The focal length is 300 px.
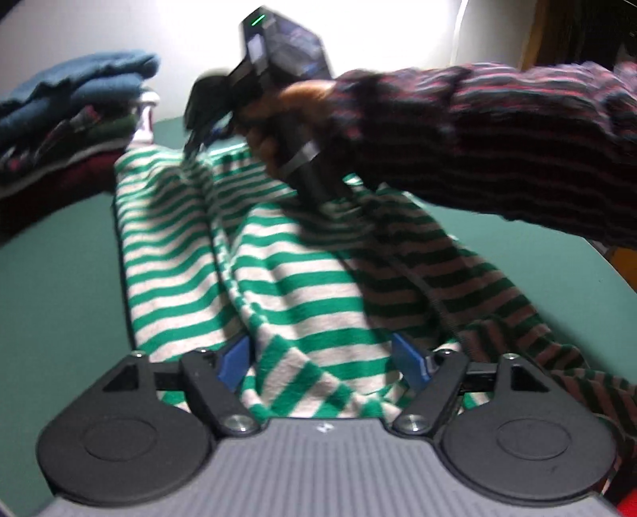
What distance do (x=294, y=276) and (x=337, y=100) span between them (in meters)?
0.124

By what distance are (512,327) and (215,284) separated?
0.687 ft

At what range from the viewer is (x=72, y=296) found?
0.183m

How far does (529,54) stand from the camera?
2.730ft

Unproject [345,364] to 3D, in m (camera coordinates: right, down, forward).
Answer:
(0.010, 0.055, 0.158)

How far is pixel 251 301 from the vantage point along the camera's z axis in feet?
0.561

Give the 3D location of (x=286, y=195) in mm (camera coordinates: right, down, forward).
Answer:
(-37, -62, 261)

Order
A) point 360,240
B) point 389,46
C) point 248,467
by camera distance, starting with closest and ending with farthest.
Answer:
1. point 248,467
2. point 360,240
3. point 389,46

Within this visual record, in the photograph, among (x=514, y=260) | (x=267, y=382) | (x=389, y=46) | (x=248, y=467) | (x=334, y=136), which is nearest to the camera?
(x=248, y=467)

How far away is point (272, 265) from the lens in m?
0.191

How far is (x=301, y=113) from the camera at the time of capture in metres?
0.200

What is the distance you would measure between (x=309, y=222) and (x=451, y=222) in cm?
15.8

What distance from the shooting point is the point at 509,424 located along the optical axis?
0.173 ft

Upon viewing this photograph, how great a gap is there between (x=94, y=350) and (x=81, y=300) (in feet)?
0.181

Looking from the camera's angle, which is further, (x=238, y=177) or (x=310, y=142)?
(x=238, y=177)

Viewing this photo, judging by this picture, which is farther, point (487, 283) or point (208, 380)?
point (487, 283)

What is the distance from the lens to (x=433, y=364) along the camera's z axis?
100 millimetres

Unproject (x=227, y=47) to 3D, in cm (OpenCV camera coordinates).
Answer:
(-18.7, -40.5, 42.0)

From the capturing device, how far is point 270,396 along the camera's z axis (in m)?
0.141

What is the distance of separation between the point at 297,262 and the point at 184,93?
1.546ft

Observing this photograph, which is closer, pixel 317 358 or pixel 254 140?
pixel 317 358

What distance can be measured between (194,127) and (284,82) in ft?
0.342

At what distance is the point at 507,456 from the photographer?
44 mm
